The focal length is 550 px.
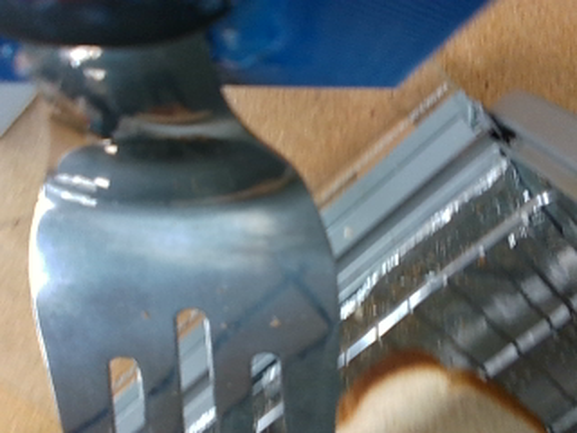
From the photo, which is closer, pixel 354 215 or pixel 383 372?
pixel 383 372

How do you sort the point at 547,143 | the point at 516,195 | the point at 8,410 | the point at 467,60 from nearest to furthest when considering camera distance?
the point at 547,143 < the point at 516,195 < the point at 467,60 < the point at 8,410

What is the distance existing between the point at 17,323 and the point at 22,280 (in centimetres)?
3.4

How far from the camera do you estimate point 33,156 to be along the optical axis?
0.31 metres

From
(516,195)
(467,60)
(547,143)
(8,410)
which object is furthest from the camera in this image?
(8,410)

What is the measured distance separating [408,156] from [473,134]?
0.03 m

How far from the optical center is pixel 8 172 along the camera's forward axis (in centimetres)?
31.3

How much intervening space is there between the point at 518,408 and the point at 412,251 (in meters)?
0.09

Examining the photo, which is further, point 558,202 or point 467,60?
point 467,60

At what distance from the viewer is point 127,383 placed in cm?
32.2

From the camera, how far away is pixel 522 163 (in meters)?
0.24

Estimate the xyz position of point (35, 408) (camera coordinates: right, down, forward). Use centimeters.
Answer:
(-18.5, 13.7, 39.2)

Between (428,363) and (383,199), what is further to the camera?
(383,199)

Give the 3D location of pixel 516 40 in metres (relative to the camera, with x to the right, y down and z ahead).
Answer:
(0.123, -0.097, 0.312)

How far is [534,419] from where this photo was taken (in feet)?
0.85

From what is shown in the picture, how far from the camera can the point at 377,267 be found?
268 millimetres

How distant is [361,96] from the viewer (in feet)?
1.04

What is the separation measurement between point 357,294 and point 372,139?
10.4cm

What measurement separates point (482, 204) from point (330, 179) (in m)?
0.10

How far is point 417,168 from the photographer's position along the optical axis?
26.6cm

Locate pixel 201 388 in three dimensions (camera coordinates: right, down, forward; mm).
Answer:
(-52, 94, 299)

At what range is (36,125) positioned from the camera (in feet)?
0.99

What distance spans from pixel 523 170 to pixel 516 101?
1.24 inches
